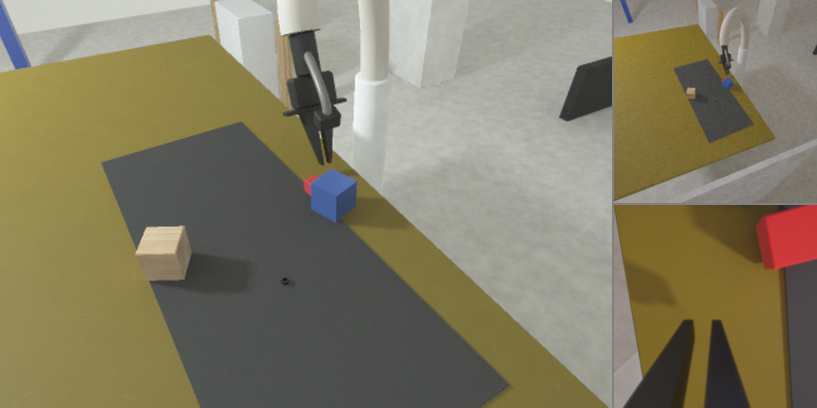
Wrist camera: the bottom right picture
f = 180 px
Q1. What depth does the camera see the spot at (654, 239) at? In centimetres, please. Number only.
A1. 10.9

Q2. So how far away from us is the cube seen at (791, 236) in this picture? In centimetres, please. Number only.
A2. 8.0

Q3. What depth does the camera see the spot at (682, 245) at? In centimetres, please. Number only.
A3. 10.9

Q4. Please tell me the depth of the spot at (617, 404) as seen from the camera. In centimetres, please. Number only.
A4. 40.4

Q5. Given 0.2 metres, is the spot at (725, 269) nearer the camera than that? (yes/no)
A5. yes

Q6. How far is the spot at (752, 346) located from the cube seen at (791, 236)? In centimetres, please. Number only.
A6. 6.9

